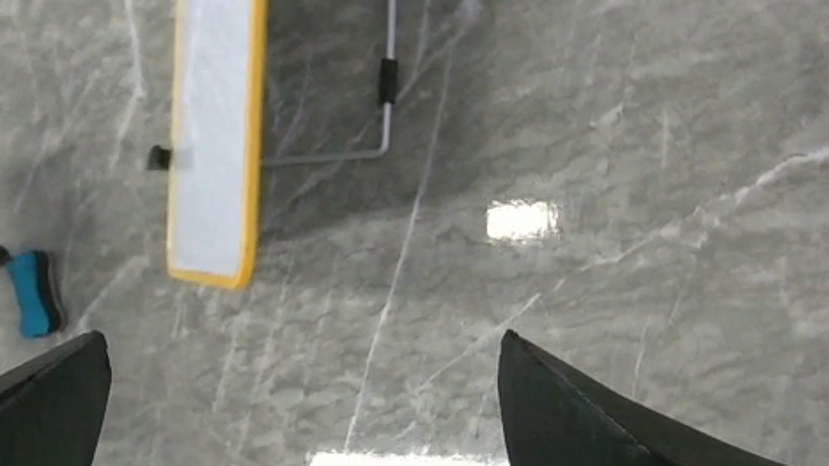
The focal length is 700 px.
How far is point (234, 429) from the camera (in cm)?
48.5
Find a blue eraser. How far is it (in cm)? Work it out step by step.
Location: (32, 268)
Endpoints: (28, 251), (44, 335)
Size in pixels = sqrt((44 - 28)**2 + (335 - 251)**2) = 86 px
Real size ~ 7.1 cm
Distance = focal length * real size / size in pixels = 700 * 7.1 / 86 = 57.8 cm
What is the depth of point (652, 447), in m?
0.09
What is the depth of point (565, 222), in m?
0.37
